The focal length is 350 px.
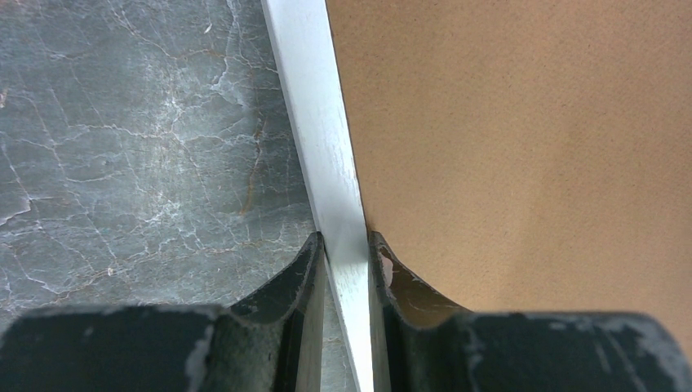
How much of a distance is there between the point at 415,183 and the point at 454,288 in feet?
0.211

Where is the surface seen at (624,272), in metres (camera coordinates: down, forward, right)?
(0.045, 0.210, 0.164)

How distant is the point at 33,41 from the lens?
0.114 metres

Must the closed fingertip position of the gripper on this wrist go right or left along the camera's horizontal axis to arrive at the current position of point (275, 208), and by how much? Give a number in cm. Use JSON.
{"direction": "left", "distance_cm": 3.2}

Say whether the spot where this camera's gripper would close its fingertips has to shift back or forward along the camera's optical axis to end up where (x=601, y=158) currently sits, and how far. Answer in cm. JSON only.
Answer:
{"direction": "forward", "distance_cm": 2.4}

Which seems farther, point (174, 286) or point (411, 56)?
point (174, 286)

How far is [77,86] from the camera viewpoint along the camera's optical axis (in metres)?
0.121

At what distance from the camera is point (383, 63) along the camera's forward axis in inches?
5.18

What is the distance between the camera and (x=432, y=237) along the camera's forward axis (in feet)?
0.540

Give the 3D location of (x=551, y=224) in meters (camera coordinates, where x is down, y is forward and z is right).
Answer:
(0.014, 0.180, 0.102)

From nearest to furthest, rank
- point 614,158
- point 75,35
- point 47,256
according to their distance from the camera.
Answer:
point 75,35 → point 47,256 → point 614,158

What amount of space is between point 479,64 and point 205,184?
0.396ft

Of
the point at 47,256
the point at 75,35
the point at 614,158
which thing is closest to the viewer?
the point at 75,35

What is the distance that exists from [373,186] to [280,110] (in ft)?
0.161

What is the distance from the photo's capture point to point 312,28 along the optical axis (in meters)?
0.122

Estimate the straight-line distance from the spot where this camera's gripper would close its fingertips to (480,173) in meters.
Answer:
0.067

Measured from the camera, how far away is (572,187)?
17.5 centimetres

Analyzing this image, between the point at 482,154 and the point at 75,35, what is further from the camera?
the point at 482,154

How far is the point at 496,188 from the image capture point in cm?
16.3

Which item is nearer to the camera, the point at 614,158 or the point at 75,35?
the point at 75,35

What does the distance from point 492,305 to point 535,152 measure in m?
0.085

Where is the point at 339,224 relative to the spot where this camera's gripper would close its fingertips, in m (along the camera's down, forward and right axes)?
(-0.007, -0.003, -0.003)

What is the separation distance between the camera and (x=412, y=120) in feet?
0.466

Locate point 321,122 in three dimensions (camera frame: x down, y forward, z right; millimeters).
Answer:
(-28, 131, -11)

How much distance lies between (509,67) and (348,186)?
3.22 inches

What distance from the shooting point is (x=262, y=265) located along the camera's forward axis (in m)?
0.164

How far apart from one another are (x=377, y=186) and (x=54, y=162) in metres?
0.122
